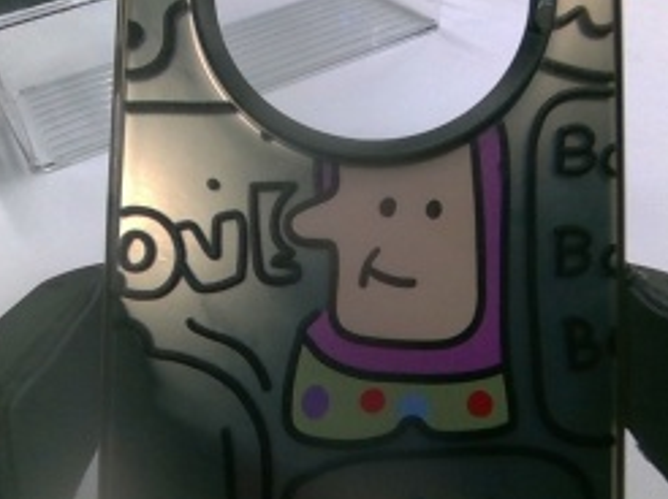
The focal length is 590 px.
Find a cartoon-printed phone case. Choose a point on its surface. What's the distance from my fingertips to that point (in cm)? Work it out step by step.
Where the fingertips would meet: pixel (352, 291), depth ≈ 11.2 cm
Cartoon-printed phone case: pixel (365, 427), depth ≈ 7.5 cm
Forward = object depth − fingertip depth = 7.5 − 11.2 = -3.7 cm
Right of the fingertips ≈ -0.1 cm
Down from the fingertips ≈ 1.5 cm
Distance = √(forward² + right² + down²) = √((-3.7)² + (-0.1)² + 1.5²) = 4.0 cm
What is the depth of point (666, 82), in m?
0.289
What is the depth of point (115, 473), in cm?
7.6
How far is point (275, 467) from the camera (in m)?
0.075
